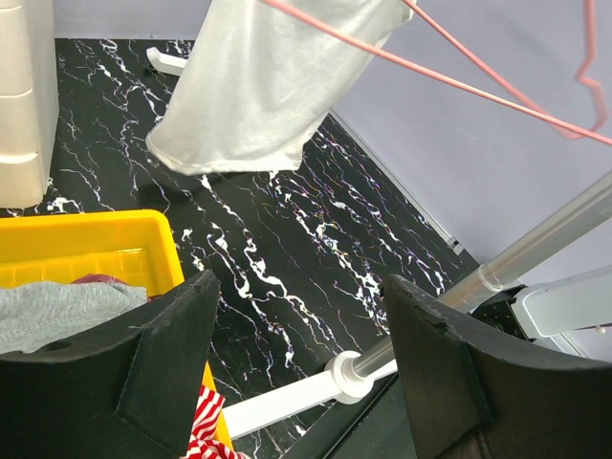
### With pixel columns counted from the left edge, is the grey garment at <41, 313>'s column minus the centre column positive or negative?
negative

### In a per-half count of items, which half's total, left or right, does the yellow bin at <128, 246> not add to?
right

